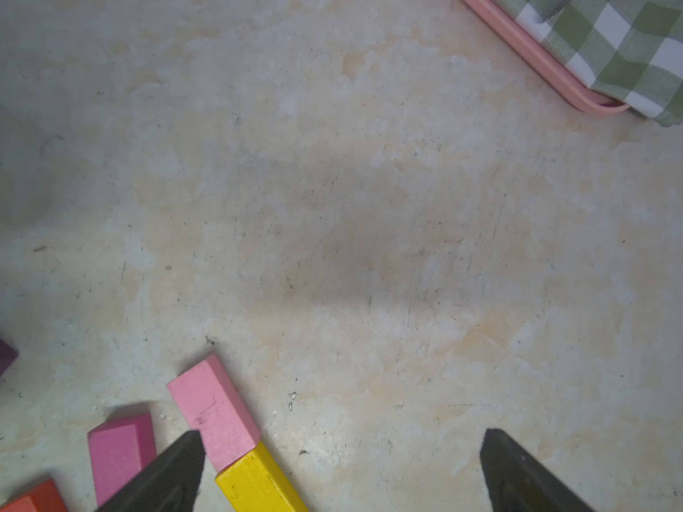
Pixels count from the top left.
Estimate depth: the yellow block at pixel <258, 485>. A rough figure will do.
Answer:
Approximately 17 cm
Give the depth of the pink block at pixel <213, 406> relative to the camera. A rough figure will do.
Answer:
Approximately 17 cm
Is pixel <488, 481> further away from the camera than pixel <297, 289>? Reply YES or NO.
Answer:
NO
